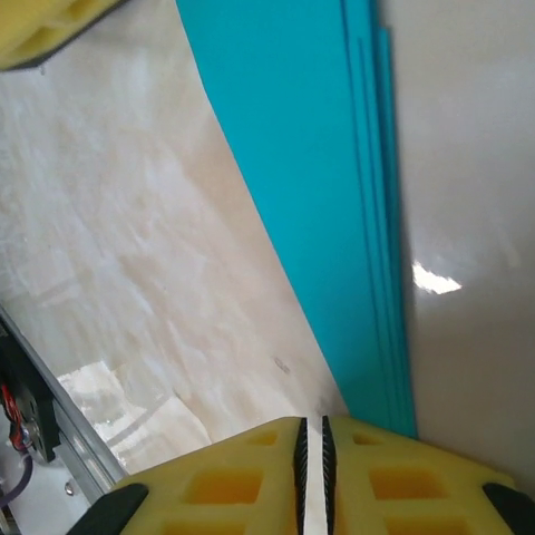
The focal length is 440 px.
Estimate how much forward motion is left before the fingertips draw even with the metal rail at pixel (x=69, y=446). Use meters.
~0.145 m
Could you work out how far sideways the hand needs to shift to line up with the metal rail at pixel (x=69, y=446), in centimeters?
left 16.6 cm
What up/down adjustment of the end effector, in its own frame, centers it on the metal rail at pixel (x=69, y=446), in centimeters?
down 16.1 cm
